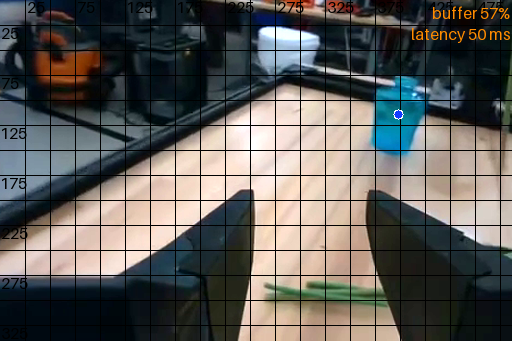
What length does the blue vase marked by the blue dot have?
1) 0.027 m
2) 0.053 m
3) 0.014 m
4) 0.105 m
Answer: 4)
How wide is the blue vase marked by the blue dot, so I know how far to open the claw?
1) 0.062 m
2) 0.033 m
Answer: 1)
